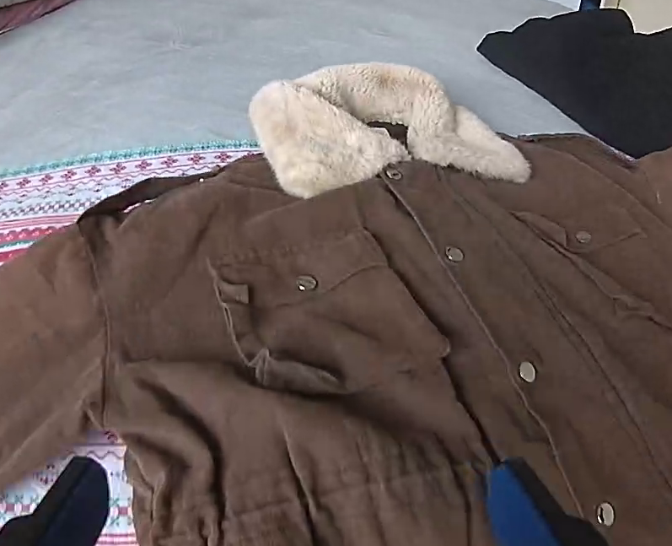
Q1. depth of the point at (124, 335)
A: 22.3 centimeters B: 31.5 centimeters C: 44.5 centimeters D: 15.7 centimeters
A1. B

Q2. Depth check: which is nearer the camera, the point at (141, 430) or the point at (577, 222)?
A: the point at (141, 430) B: the point at (577, 222)
A2. A

Q3. how far away is the point at (650, 219) from the camera in this shot
A: 208.0 centimeters B: 95.9 centimeters C: 44.2 centimeters
A3. C

Q4. please estimate depth for the point at (214, 207)
A: 77.6 centimeters B: 40.8 centimeters
A4. B

